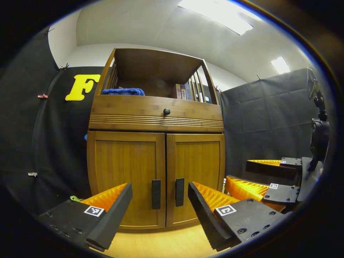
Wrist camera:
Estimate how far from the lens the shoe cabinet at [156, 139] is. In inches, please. It's roughly 15.7 inches from the lens.
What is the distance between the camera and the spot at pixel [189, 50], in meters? 1.709 meters from the camera.
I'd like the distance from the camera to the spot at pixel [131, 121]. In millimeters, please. It's roughly 388 millimeters from the lens.
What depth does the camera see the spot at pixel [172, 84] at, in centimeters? Depth: 92.8 centimeters.
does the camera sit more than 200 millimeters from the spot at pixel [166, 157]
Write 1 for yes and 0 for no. 1
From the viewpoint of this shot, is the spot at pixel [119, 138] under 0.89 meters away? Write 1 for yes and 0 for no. 1
